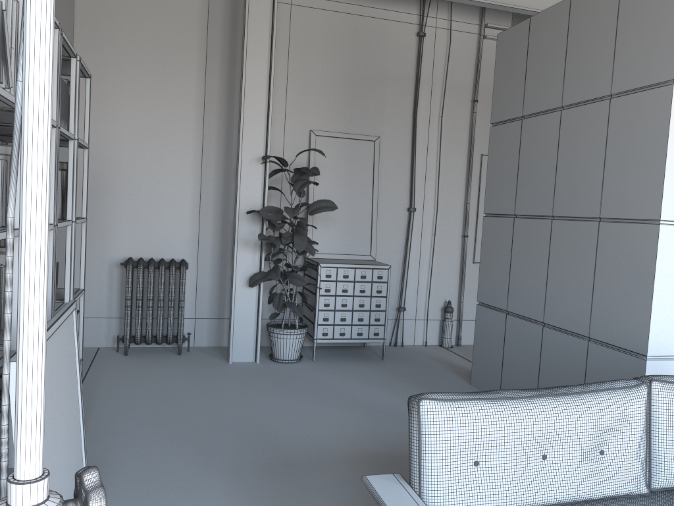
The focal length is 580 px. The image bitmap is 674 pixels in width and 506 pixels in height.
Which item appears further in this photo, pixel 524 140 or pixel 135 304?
pixel 135 304

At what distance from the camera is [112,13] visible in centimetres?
585

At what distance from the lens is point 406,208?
6.90m

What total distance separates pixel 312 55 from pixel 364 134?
104cm

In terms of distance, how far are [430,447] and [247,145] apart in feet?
13.8

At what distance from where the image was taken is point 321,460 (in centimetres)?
365

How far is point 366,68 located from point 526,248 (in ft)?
9.96

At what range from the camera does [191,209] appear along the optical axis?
6224 mm

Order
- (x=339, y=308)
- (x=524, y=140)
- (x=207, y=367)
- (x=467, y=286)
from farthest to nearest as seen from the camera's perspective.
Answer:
(x=467, y=286) > (x=339, y=308) > (x=207, y=367) > (x=524, y=140)

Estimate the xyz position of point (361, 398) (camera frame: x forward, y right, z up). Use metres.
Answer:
(4.93, 0.21, -1.23)

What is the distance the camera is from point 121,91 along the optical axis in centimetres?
594

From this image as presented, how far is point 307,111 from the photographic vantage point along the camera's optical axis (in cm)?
648

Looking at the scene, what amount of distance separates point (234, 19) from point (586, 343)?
470cm

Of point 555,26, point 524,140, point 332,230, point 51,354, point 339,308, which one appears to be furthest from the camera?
point 332,230

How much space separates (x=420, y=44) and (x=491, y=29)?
964 millimetres

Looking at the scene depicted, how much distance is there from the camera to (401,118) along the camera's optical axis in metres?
6.79

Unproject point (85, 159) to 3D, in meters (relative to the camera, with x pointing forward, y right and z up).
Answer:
(3.42, -1.47, 0.55)

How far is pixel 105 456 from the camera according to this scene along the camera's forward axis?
353 cm

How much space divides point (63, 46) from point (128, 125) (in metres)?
3.40

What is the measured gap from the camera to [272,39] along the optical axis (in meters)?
5.63

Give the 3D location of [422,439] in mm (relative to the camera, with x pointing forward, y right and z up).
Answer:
(2064, 301, -660)

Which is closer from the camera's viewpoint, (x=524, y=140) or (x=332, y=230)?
(x=524, y=140)

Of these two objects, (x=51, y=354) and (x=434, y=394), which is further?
(x=434, y=394)
